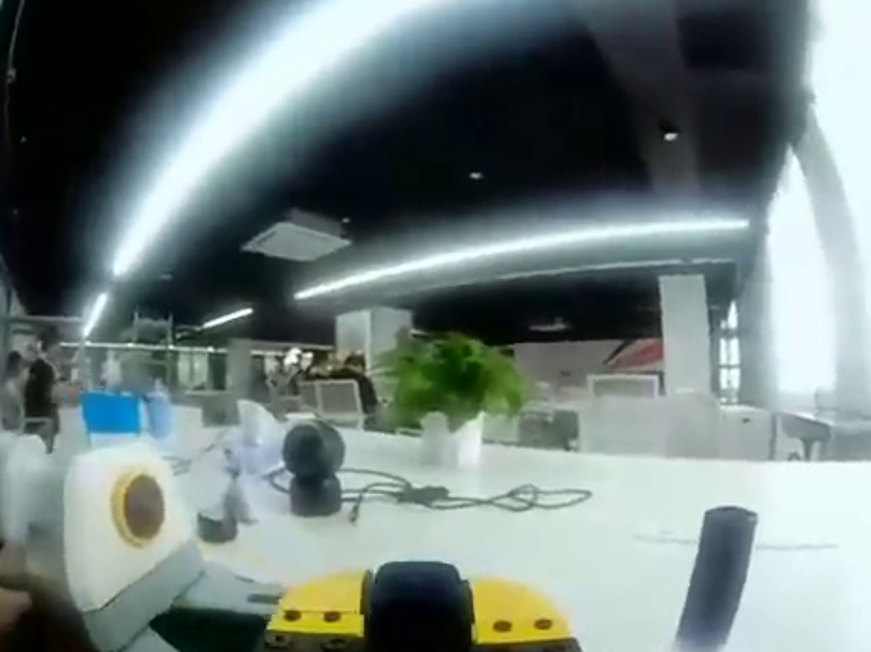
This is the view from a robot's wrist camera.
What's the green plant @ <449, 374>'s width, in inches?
8 in

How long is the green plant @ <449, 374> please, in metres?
0.28 m

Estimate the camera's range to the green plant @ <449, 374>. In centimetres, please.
85 cm

